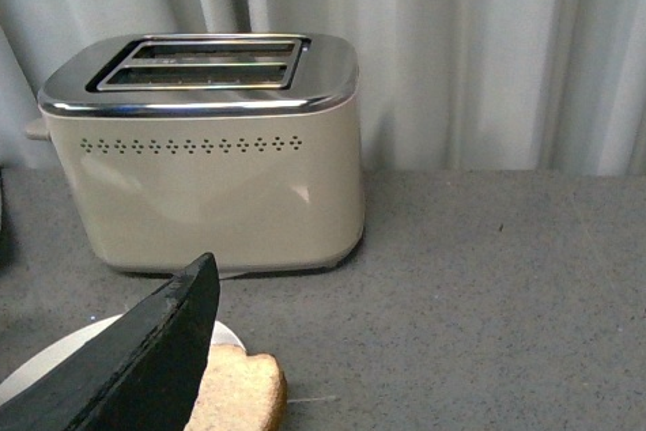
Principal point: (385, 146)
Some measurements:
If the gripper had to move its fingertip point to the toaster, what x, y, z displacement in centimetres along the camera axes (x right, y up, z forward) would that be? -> (-14.6, 2.5, 30.7)
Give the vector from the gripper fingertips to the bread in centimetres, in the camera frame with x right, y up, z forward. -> (-10.2, -14.4, 25.1)
